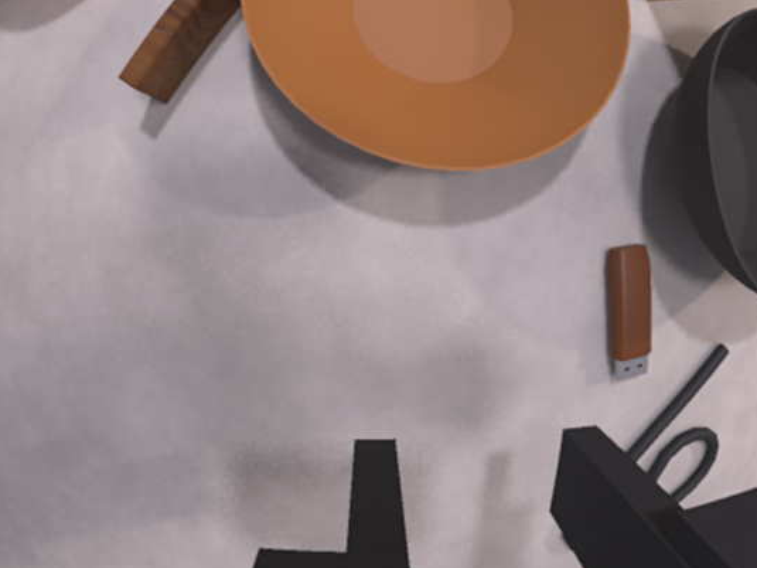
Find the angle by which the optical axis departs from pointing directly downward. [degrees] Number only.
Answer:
10
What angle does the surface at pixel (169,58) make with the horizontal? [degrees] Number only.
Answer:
90
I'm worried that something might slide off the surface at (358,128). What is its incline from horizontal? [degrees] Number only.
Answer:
46
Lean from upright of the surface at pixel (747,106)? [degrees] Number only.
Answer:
90
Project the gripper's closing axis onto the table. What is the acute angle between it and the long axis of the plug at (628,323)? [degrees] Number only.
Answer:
81
